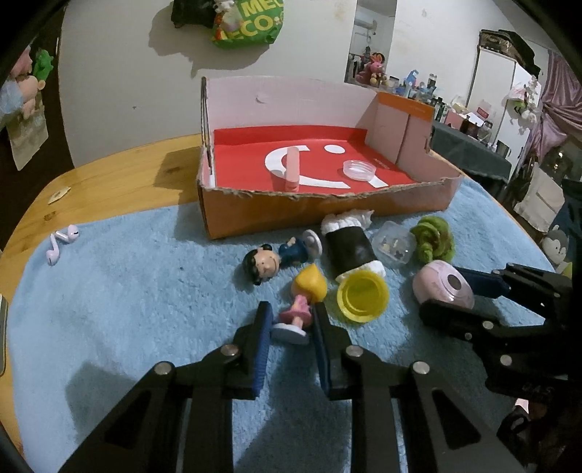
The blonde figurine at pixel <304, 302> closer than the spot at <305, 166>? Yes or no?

Yes.

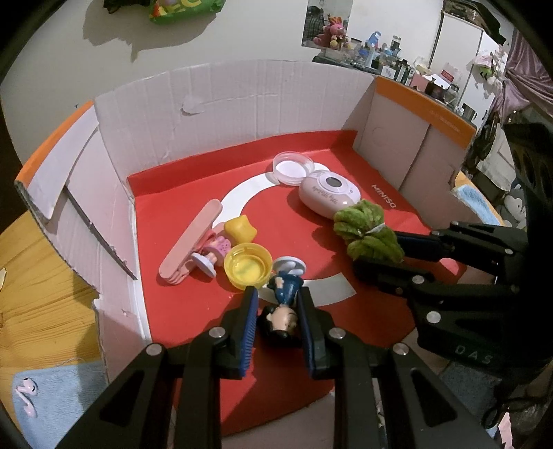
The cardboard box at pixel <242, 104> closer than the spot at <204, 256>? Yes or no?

No.

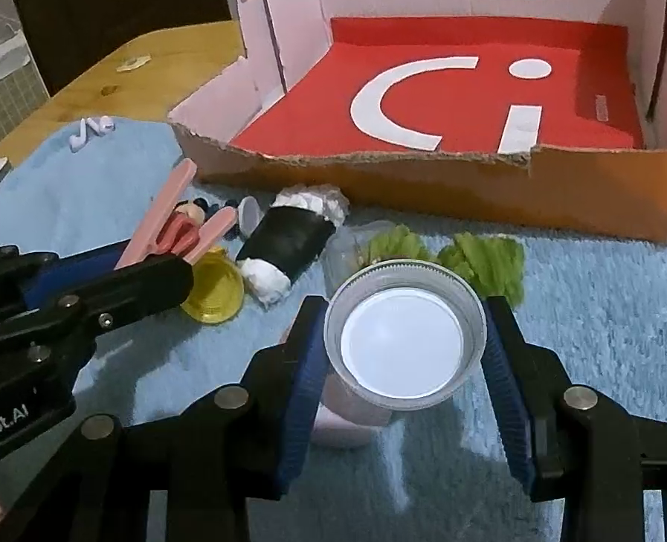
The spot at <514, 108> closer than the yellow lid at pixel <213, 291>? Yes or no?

No.

